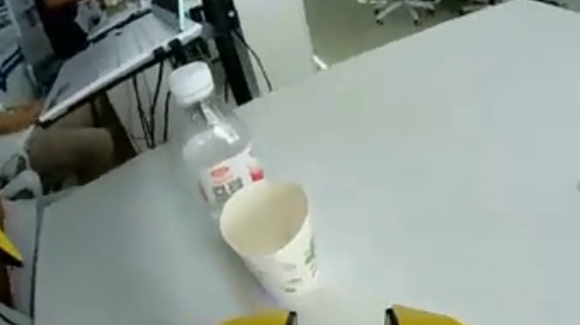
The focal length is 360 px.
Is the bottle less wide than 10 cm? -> yes
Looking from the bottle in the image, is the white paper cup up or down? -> down
